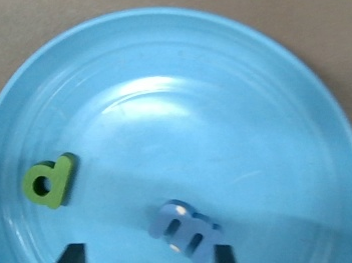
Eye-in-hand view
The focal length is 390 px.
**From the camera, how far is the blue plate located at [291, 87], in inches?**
7.0 in.

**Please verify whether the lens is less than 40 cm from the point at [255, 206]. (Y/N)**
Y.

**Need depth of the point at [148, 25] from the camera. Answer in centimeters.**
18.5 cm.

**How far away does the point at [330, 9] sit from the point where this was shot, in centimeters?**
19.0 cm.

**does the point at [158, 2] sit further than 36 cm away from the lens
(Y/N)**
N.

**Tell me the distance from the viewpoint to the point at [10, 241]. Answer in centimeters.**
21.8 cm.

